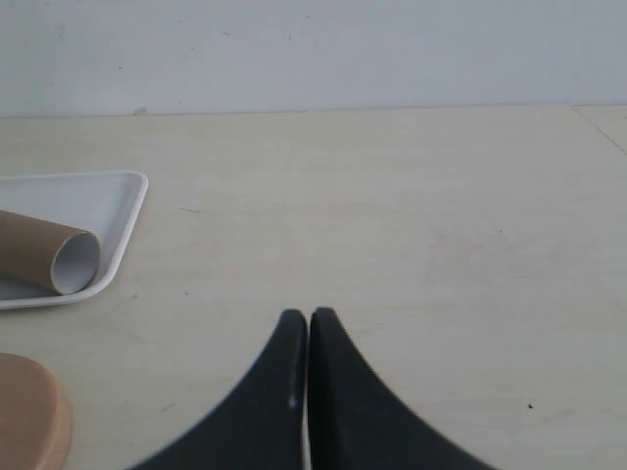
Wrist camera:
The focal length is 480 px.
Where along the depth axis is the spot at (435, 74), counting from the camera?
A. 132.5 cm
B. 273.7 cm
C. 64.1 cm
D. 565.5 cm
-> C
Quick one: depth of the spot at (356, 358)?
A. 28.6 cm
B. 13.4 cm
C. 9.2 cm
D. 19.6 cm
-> C
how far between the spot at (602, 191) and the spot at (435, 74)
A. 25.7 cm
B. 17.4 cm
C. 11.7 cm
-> A
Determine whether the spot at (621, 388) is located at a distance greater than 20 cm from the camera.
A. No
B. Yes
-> B
